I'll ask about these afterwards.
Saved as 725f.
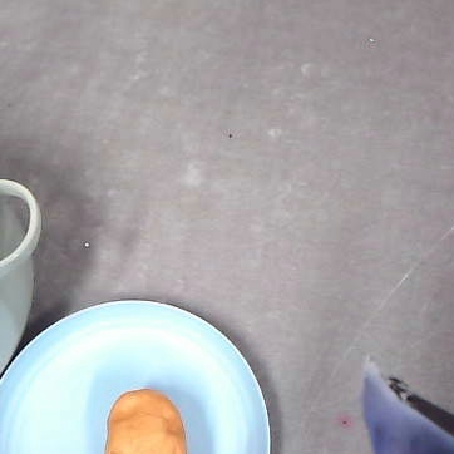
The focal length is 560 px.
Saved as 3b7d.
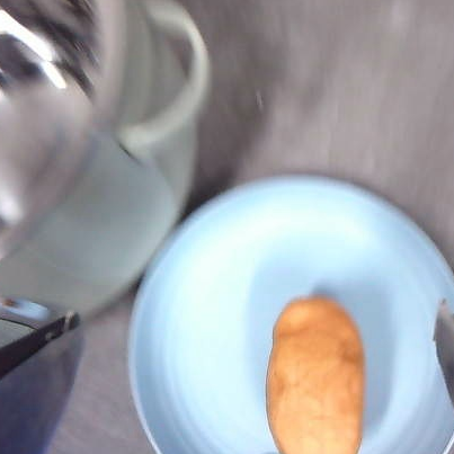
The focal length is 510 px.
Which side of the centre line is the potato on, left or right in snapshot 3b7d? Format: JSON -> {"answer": "right"}
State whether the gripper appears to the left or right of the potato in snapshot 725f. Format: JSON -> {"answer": "right"}
